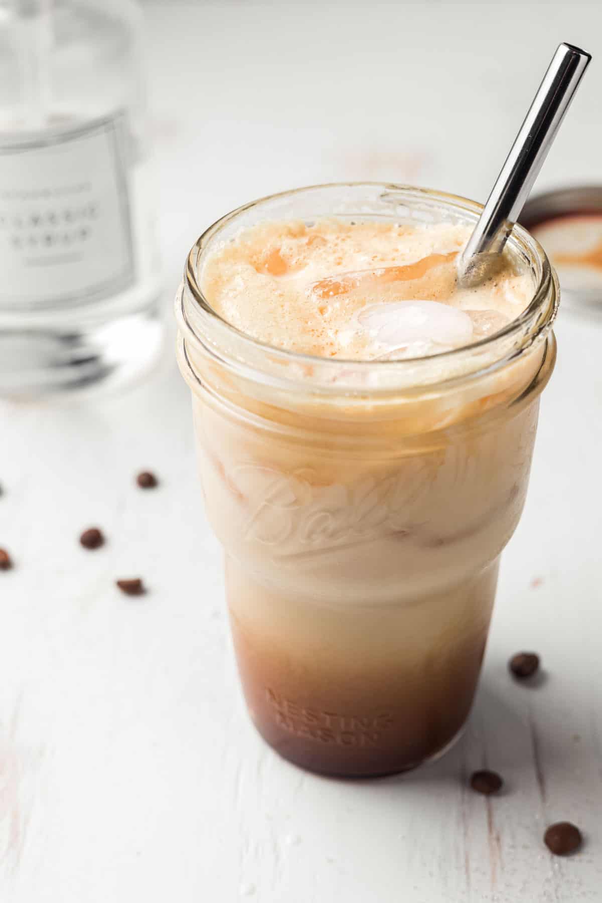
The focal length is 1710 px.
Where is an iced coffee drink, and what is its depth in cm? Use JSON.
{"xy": [362, 456], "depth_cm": 40.6}
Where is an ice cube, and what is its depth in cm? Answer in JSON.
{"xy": [416, 323], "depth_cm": 41.6}
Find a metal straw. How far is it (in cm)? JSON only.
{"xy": [522, 164], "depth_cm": 41.6}
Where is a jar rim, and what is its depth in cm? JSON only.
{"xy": [382, 371], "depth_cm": 39.5}
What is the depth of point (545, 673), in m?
0.517
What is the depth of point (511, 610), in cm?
54.2
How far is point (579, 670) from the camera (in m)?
0.518
